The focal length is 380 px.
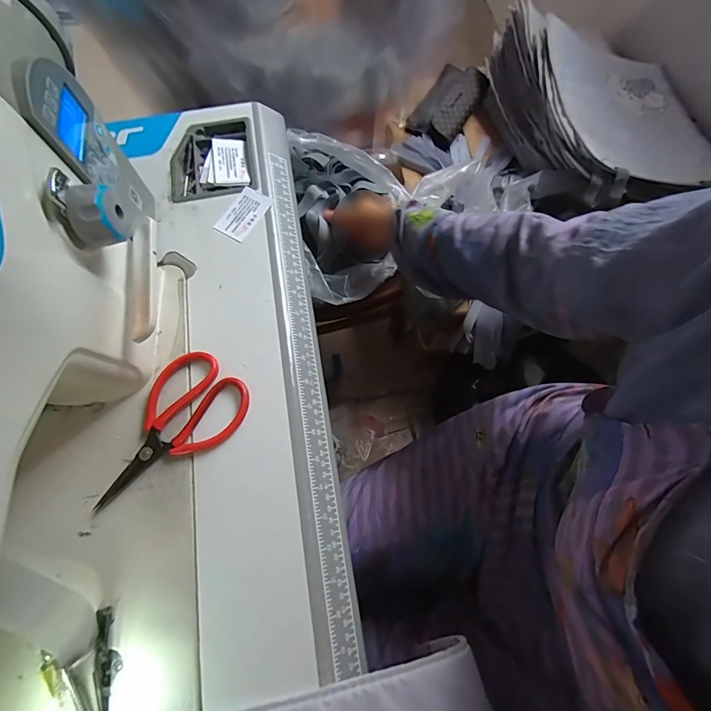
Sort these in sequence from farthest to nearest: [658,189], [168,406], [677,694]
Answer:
[658,189] > [168,406] > [677,694]

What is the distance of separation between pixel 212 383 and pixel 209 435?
50 mm

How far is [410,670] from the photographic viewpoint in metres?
0.305

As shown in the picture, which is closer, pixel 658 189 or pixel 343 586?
pixel 343 586

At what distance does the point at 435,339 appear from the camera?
949mm

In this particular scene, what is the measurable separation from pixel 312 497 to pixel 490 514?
0.777 feet

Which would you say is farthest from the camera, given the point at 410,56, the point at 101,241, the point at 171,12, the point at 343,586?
the point at 410,56

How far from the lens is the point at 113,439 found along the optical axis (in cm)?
35.6

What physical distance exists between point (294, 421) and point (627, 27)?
113.4 cm

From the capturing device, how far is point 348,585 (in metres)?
0.330

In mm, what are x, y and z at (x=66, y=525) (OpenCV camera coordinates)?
(-254, 149, 332)

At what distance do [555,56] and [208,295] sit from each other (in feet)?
2.928

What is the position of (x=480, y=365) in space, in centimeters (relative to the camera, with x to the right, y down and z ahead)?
(28.1, 2.2, 85.1)

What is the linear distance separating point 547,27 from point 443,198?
0.497 metres

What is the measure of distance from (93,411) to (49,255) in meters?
0.166

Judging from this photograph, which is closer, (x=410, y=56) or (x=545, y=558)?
(x=545, y=558)

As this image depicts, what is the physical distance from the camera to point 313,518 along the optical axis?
0.334 m

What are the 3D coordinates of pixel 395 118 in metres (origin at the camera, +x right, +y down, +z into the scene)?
(0.101, -0.594, 0.945)

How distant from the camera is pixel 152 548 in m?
0.325

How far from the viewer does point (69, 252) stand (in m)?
0.269

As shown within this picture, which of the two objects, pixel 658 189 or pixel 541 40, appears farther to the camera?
pixel 541 40

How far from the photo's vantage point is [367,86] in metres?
0.825

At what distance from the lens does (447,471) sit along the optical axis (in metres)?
0.487
